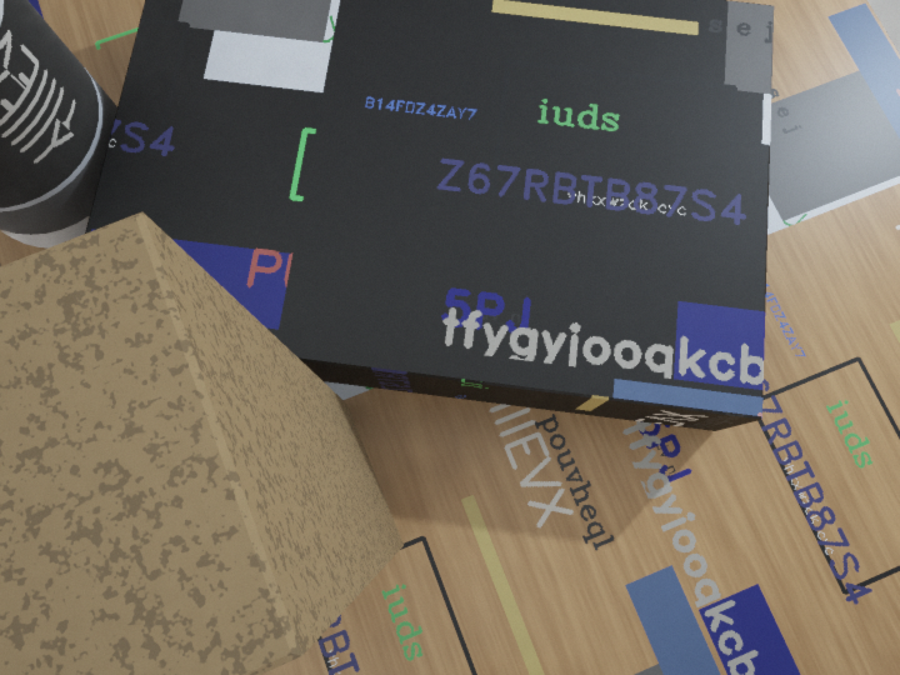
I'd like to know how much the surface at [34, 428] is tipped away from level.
0°

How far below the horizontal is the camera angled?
77°

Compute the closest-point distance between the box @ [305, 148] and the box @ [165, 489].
0.7 cm

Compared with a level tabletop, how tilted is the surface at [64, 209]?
90°

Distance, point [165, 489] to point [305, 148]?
18.3 cm

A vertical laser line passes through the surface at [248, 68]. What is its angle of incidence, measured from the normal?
0°

